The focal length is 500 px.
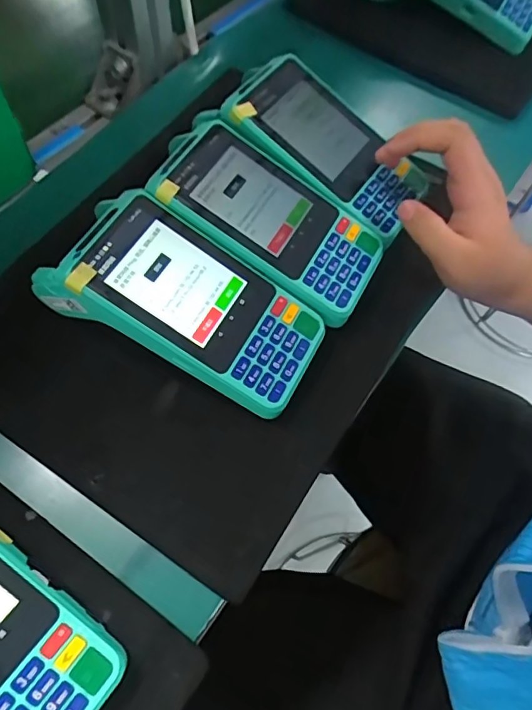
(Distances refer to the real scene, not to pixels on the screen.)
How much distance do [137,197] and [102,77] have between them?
198 mm

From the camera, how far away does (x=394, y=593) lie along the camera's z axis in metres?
0.526

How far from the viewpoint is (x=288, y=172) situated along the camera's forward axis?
336mm

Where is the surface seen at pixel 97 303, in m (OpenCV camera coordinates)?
(-0.092, -0.028, 0.274)

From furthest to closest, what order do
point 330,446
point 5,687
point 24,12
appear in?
1. point 24,12
2. point 330,446
3. point 5,687

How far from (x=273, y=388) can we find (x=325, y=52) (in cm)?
40.5

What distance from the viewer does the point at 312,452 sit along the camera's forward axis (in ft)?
0.974

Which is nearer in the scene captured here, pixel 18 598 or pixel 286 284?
pixel 18 598

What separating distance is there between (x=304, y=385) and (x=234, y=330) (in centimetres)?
5.7

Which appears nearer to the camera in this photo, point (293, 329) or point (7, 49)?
point (293, 329)

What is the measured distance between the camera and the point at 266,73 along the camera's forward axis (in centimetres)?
35.6

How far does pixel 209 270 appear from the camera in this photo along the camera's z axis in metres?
0.300

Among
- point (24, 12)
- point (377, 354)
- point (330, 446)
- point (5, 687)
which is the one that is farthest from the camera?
point (24, 12)

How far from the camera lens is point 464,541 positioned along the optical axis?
44.4cm

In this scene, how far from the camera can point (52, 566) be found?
25.8 centimetres

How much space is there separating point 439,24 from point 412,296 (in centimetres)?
33.9

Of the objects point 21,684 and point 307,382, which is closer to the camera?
point 21,684

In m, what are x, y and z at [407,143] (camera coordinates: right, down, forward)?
(0.088, -0.131, 0.311)

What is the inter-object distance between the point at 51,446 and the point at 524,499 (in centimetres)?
38.4

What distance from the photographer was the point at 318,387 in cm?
31.4

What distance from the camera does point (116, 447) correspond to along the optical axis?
29.5cm

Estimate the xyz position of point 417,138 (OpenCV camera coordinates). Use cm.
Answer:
(9.2, -13.2, 30.7)

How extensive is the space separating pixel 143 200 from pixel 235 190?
58mm
